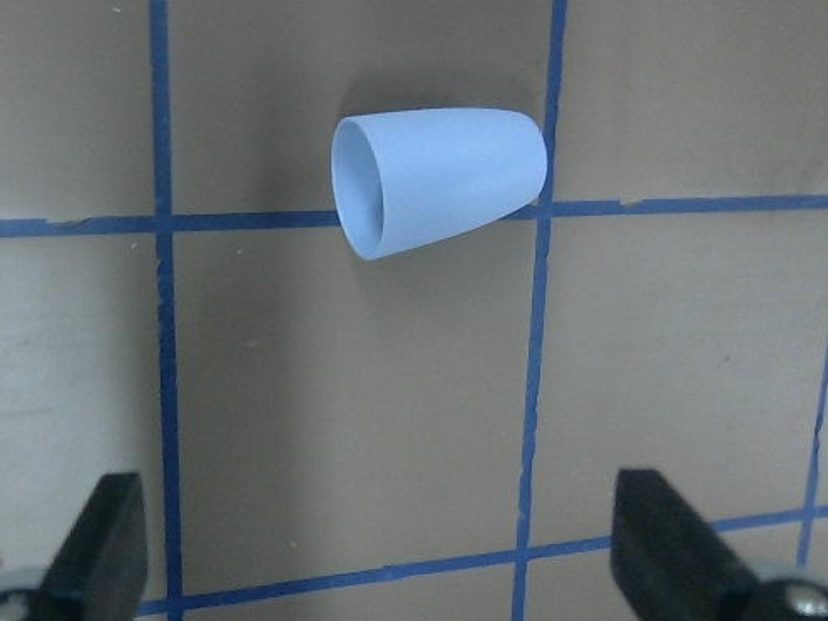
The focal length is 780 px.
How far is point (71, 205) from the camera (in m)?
0.431
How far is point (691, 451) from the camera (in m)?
0.563
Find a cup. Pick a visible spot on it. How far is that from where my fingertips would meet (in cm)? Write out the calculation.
Where the fingertips would meet: pixel (377, 485), depth ≈ 15.9 cm
Cup: pixel (420, 176), depth ≈ 40.0 cm
Forward = object depth - fingertip depth = 40.0 - 15.9 = 24.1 cm
Right of the fingertips ≈ 3.9 cm
Down from the fingertips ≈ -9.9 cm
Distance = sqrt(forward^2 + right^2 + down^2) = sqrt(24.1^2 + 3.9^2 + (-9.9)^2) = 26.3 cm
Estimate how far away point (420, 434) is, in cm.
50.9
